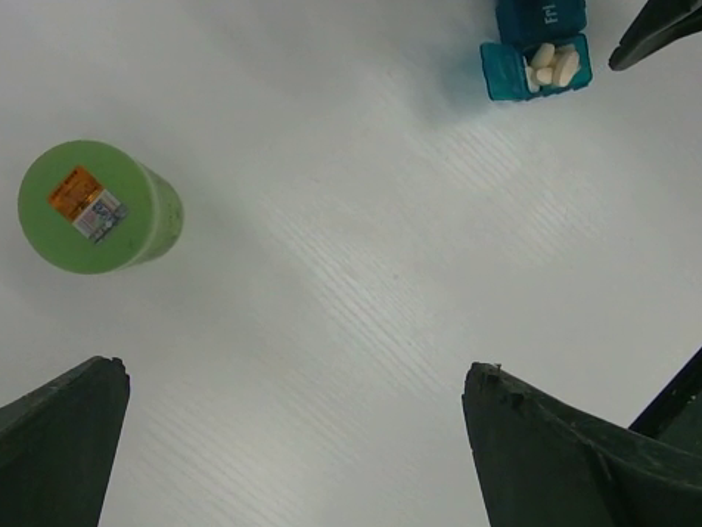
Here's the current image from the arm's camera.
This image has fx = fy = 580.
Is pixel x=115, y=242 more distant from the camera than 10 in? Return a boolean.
False
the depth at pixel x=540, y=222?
Somewhere near 13.8 in.
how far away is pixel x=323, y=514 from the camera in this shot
13.2 in, roughly.
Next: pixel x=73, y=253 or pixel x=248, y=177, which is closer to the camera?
The closer one is pixel x=73, y=253.
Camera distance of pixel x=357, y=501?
Depth: 13.4 in.
